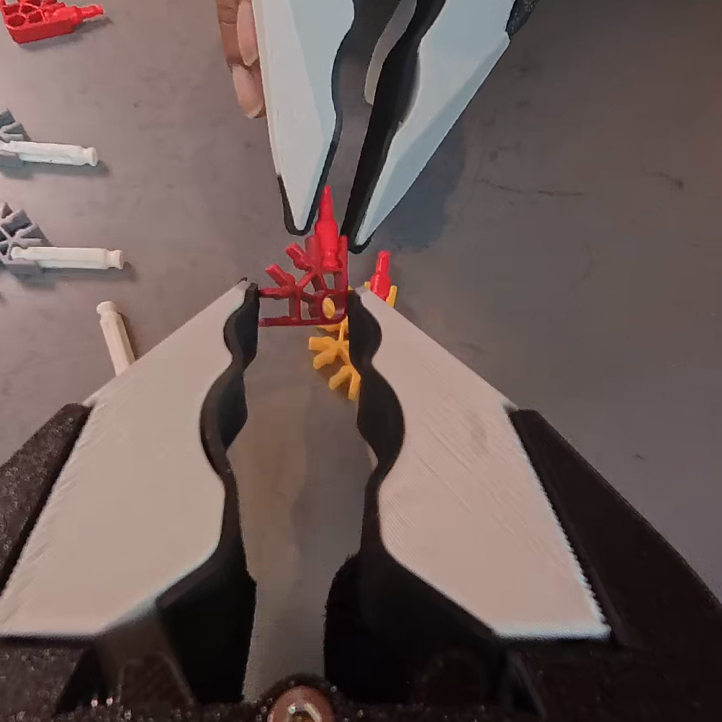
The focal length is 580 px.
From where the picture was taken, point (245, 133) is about 0.21 meters away.
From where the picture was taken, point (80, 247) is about 0.18 meters away.
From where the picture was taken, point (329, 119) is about 0.14 meters away.
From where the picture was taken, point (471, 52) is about 0.15 meters away.
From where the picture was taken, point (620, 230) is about 0.21 meters away.
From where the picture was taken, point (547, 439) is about 0.09 meters away.
